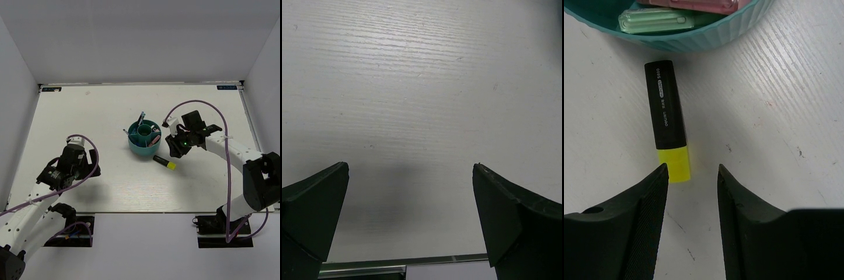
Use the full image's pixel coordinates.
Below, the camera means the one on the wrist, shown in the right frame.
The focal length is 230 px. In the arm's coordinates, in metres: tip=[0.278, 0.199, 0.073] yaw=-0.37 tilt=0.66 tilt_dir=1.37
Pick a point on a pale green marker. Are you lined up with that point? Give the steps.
Pale green marker: at (655, 21)
Going straight down, the gripper lands at: (703, 145)
Offset right in the image ≈ -0.024 m
Offset up in the image ≈ 0.090 m
Image right, in the arm's axes = (cos(yaw), sin(yaw)) = (cos(-0.37), sin(-0.37)) = (0.932, -0.362)
Image up, in the arm's axes = (-sin(yaw), cos(yaw)) = (0.362, 0.932)
Move = offset right · image right + offset up · image up = -0.024 · (0.932, -0.362) + 0.090 · (0.362, 0.932) = (0.010, 0.093) m
Goal = tip + move = (0.278, 0.199) + (0.010, 0.093) = (0.288, 0.292) m
Length of the move = √(0.010² + 0.093²) = 0.094 m
Lined up (within 0.02 m)? 0.094 ≥ 0.02, so no
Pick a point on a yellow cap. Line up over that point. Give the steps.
Yellow cap: at (676, 162)
Going straight down, the gripper lands at: (703, 145)
Offset right in the image ≈ -0.022 m
Offset up in the image ≈ -0.014 m
Image right, in the arm's axes = (cos(yaw), sin(yaw)) = (cos(-0.37), sin(-0.37)) = (0.932, -0.362)
Image up, in the arm's axes = (-sin(yaw), cos(yaw)) = (0.362, 0.932)
Move = offset right · image right + offset up · image up = -0.022 · (0.932, -0.362) + (-0.014) · (0.362, 0.932) = (-0.026, -0.005) m
Goal = tip + move = (0.278, 0.199) + (-0.026, -0.005) = (0.252, 0.194) m
Length of the move = √((-0.026)² + (-0.005)²) = 0.026 m
Already lined up (within 0.02 m)? 0.026 ≥ 0.02, so no
